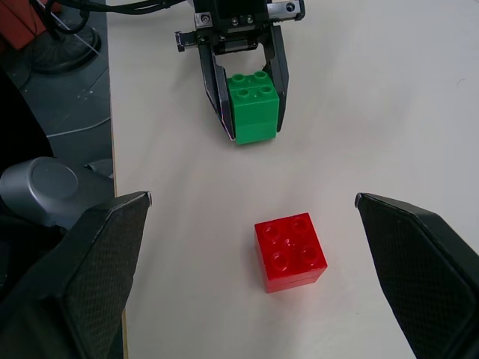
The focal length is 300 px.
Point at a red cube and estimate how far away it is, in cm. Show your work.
Position in the image: (291, 253)
Opposite edges: (259, 259), (320, 245)
Size in the image = √((320 − 259)² + (259 − 245)²) = 63 px
Physical size ≈ 3.1 cm
Depth = focal length × physical size / size in the image = 300 × 3.1 / 63 = 14.8 cm
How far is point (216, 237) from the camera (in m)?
0.190
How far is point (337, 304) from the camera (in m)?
0.164
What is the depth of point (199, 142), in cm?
23.4
